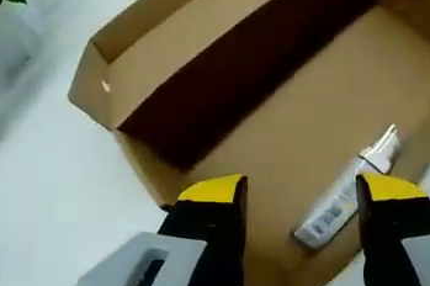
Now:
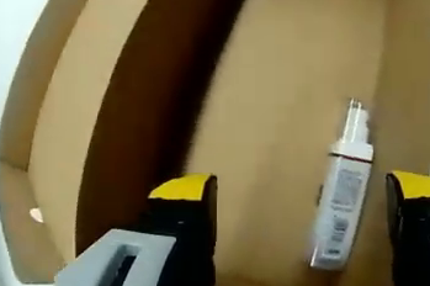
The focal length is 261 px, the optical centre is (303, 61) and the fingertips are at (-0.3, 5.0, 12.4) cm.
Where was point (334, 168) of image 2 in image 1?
[356, 167]
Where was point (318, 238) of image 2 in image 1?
[313, 216]
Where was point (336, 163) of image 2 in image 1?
[360, 164]
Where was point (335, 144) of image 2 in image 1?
[365, 150]
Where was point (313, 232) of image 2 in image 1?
[312, 210]
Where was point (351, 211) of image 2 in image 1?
[348, 202]
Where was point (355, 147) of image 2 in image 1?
[378, 158]
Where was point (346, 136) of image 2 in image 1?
[376, 148]
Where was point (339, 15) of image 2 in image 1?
[408, 69]
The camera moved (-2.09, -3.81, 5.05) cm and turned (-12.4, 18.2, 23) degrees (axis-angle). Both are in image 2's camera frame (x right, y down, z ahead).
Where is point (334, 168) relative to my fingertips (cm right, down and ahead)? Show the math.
Same point in image 1: (356, 167)
Lens distortion: noticeable, but triangulation still works here
Without the rotation = (356, 167) rotated by (12.4, -18.2, -23) degrees = (297, 94)
Shift in y = 94 - 168 = -74 px
Pixels from centre = 94 - 61 = 33 px
Depth = (focal length * move down - pixels from centre * move ahead) / shift = (261 * (-3.81) - 33 * 5.05) / (-74) = (-994.41 - 166.65) / (-74) = -1161.06 / (-74) = 15.7 cm
Right of the camera ~ 2.0 cm
Down from the camera ~ 6.9 cm
Offset = (right, down, depth) - fingertips = (2.0, 6.9, 15.7) - (-0.3, 5.0, 12.4) = (2.3, 1.9, 3.3) cm
Would the fingertips close on that exact spot? no
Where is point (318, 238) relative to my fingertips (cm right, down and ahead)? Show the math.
Same point in image 1: (313, 216)
Lens distortion: too large to triangulate
Depth ~ 13.7 cm
Right of the camera ~ 0.9 cm
Down from the camera ~ 11.2 cm
Offset = (right, down, depth) - fingertips = (0.9, 11.2, 13.7) - (-0.3, 5.0, 12.4) = (1.2, 6.2, 1.3) cm
Would the fingertips close on that exact spot? no
